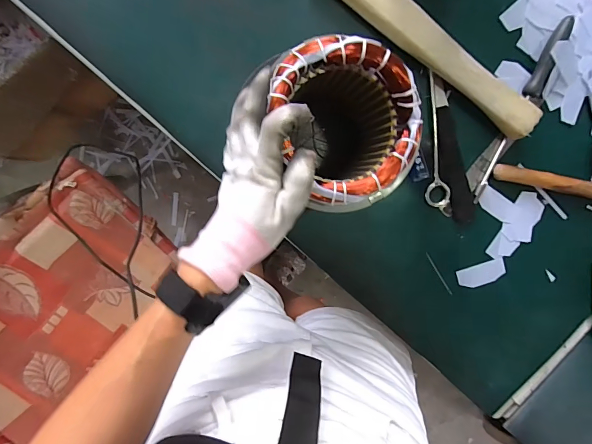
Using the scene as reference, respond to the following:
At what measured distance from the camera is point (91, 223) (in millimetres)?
637

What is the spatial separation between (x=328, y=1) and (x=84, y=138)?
0.962m

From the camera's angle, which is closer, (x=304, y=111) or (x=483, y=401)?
(x=304, y=111)

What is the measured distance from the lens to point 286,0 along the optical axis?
0.436m

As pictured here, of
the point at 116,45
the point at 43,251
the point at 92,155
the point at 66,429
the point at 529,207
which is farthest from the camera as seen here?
the point at 92,155

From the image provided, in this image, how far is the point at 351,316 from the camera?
59.6 cm

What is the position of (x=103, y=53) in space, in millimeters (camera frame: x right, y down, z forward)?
(-233, -204, 437)

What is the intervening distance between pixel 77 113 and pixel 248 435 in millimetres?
1124

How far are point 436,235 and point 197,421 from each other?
370 mm

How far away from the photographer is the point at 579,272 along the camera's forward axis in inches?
20.46

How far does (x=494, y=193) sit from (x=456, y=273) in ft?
0.400

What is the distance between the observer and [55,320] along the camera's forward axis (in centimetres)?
65.0

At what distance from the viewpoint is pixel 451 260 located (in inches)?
19.92

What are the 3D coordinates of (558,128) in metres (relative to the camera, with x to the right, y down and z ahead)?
(0.355, -0.127, 0.489)

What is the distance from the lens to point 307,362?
379mm

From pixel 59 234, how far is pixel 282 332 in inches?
16.95

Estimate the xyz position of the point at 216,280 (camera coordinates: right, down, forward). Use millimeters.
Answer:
(-60, 45, 276)

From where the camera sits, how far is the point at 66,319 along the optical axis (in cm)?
65.5

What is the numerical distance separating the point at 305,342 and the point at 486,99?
369 mm

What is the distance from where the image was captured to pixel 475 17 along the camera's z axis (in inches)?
18.24

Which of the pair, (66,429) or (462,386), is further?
(462,386)

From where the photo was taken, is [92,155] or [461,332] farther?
[92,155]

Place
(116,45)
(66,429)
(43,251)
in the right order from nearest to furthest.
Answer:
(66,429) → (116,45) → (43,251)
